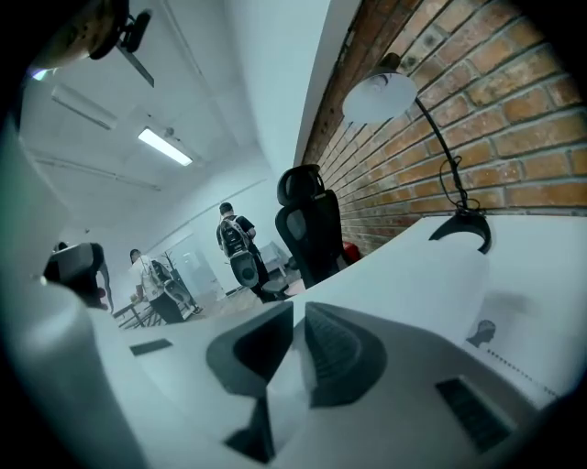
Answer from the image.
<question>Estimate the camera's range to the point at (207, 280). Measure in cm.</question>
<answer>322.3</answer>
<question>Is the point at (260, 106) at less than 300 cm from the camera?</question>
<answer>yes</answer>
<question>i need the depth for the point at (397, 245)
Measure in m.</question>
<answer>0.349</answer>
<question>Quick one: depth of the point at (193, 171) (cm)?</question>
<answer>295.8</answer>
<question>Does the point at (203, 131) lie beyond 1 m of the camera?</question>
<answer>yes</answer>
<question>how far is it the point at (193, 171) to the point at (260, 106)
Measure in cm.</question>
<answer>294.4</answer>
